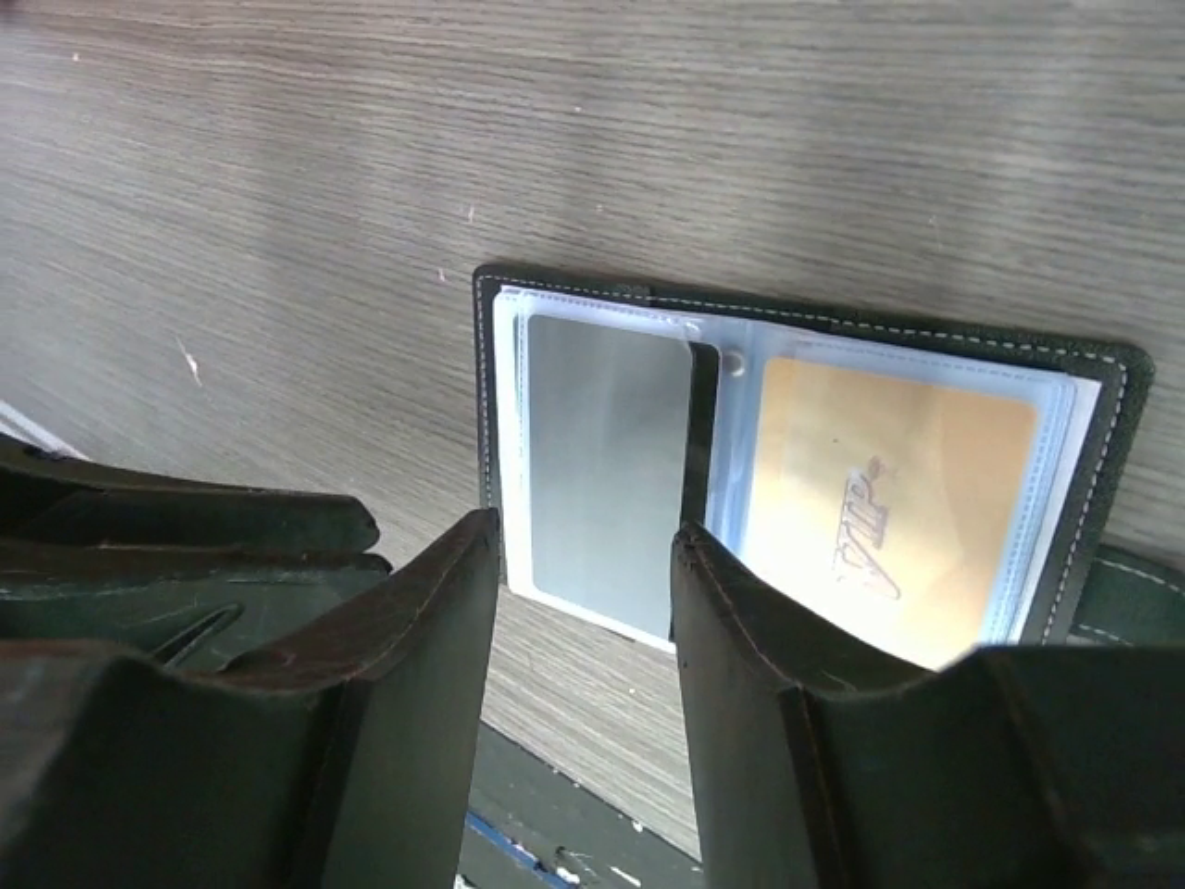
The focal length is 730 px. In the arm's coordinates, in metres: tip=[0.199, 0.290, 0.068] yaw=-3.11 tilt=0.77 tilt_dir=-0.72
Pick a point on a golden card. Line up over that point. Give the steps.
Golden card: pixel (885, 476)
Going straight down, the gripper lands at: (683, 463)
Offset right in the image ~ 0.048 m
Offset up in the image ~ 0.007 m
Image right, in the arm's axes = (cos(yaw), sin(yaw)) = (cos(-3.11), sin(-3.11)) = (-1.000, -0.032)
Image up, in the arm's axes = (-sin(yaw), cos(yaw)) = (0.032, -1.000)
Move = offset right * image right + offset up * image up = 0.048 * (-1.000, -0.032) + 0.007 * (0.032, -1.000) = (-0.048, -0.009) m
Goal = tip + move = (0.199, 0.290) + (-0.048, -0.009) = (0.151, 0.281) m
Length of the move = sqrt((-0.048)**2 + (-0.009)**2) = 0.049 m
Already lined up (within 0.02 m)? 0.049 >= 0.02, so no
